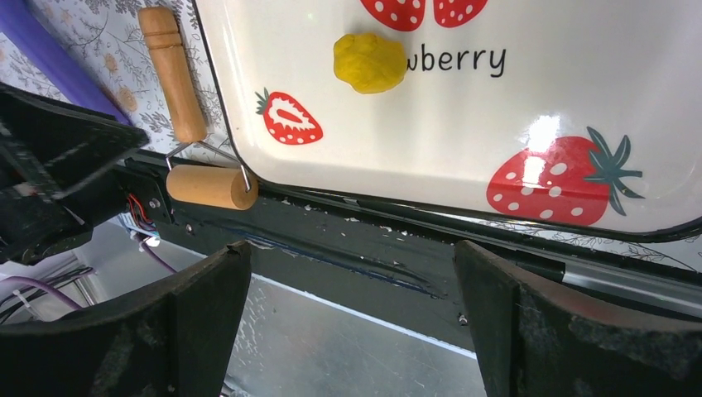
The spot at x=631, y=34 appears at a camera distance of 179 mm.
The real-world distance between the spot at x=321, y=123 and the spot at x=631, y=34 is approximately 204 mm.
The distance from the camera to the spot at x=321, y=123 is 295 mm.
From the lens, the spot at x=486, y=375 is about 115 mm away.
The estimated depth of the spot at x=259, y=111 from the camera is 319 mm.
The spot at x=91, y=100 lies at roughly 395 mm from the camera.
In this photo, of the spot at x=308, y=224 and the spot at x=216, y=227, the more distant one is the spot at x=216, y=227.
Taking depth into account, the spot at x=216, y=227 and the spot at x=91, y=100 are 195 mm apart.
